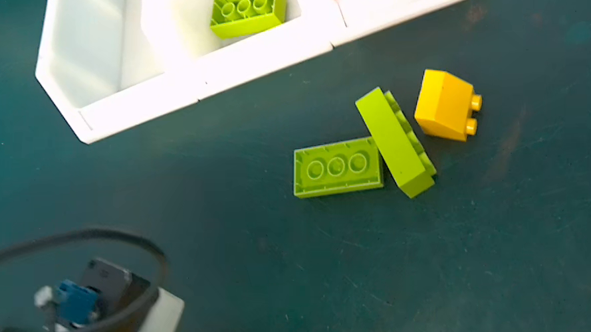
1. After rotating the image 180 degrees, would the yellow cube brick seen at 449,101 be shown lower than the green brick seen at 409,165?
Yes.
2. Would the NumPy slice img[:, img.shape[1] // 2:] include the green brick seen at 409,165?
Yes.
